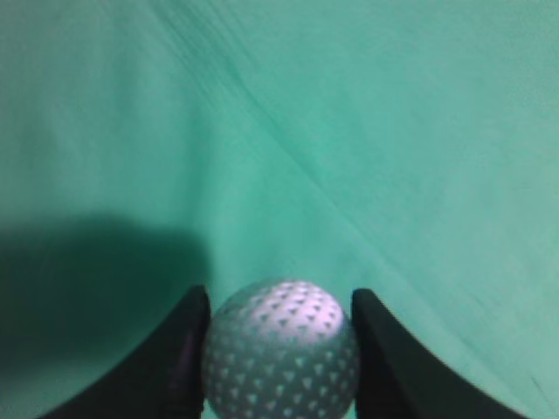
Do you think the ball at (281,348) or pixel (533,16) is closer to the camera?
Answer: the ball at (281,348)
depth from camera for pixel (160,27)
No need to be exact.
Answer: 222 mm
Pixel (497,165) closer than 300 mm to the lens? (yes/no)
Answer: yes
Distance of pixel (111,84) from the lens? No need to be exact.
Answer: 221 mm
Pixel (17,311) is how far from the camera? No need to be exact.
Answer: 213 mm
